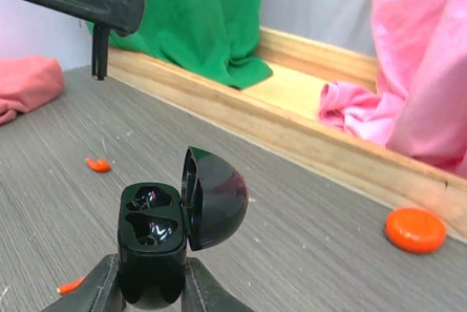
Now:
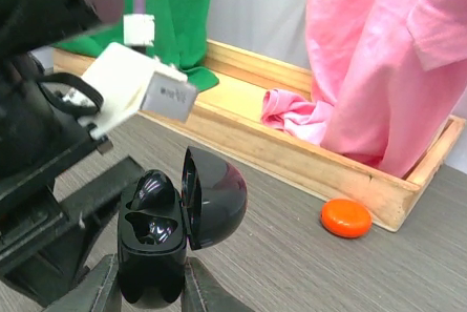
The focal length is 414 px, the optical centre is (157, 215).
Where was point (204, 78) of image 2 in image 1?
[256, 70]
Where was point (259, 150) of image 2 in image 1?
[315, 151]
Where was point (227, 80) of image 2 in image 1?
[282, 71]
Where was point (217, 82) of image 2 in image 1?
[271, 74]
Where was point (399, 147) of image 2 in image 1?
out of view
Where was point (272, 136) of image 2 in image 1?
[329, 135]
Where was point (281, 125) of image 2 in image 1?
[341, 121]
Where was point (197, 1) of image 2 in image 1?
out of view
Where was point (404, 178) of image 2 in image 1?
out of view
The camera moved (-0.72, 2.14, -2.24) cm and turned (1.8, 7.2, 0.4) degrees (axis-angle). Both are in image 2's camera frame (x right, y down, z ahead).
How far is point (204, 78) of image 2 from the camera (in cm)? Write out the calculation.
Match in image 1: (256, 70)
Lens distortion: small
Corrected for the turn = (256, 70) rotated by (-1.8, -7.2, -0.4) degrees = (201, 87)
Shift in y = 87 − 78 = 9 px, too small to triangulate
Depth by eye ≈ 69.1 cm
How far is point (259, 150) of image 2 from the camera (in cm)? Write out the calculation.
Match in image 1: (315, 151)
Lens distortion: small
Corrected for the turn = (315, 151) rotated by (-1.8, -7.2, -0.4) degrees = (257, 166)
Shift in y = 166 − 150 = 16 px
Pixels from centre = 166 − 215 = -49 px
Depth = (focal length × move down − pixels from centre × move ahead) ÷ shift = (414 × 2.14 − (-49) × (-2.24)) ÷ 16 = (885.96 − 109.76) ÷ 16 = 776.2 ÷ 16 = 48.5 cm
